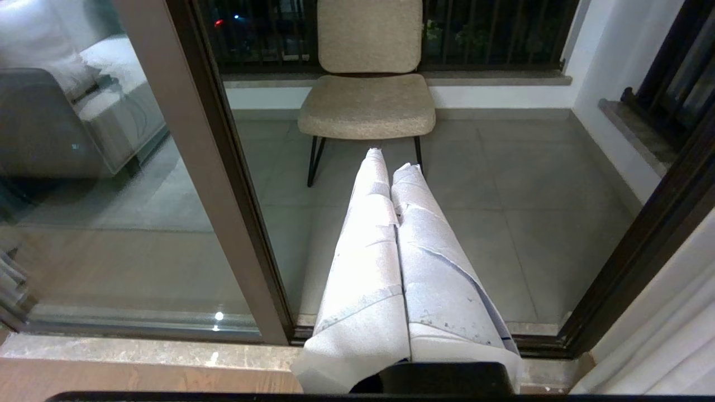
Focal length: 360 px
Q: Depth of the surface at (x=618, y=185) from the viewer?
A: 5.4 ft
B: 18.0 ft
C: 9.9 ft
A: A
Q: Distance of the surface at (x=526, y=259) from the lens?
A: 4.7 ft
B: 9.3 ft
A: A
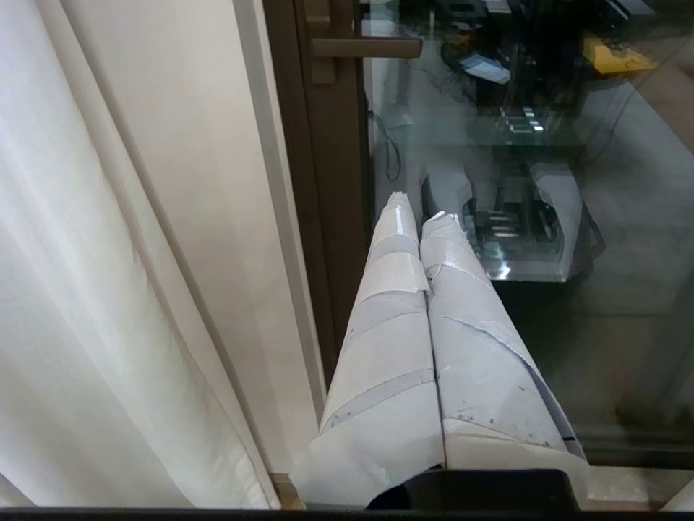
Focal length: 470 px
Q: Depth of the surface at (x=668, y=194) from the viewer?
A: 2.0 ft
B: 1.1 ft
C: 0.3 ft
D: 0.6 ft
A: A
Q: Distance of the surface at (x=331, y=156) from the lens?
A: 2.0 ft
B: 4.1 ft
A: A
